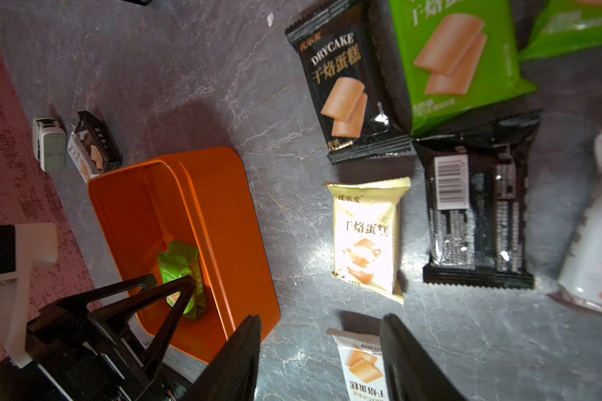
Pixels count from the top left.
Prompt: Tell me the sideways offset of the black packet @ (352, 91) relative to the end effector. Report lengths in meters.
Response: Right: 0.019 m.

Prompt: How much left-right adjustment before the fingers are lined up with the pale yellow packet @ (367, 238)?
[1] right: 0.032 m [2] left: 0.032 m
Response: [1]

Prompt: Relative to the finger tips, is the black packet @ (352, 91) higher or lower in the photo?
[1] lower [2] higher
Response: [2]

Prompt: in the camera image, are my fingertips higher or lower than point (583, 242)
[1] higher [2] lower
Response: [2]

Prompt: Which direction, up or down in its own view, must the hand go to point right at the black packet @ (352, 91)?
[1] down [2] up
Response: [2]

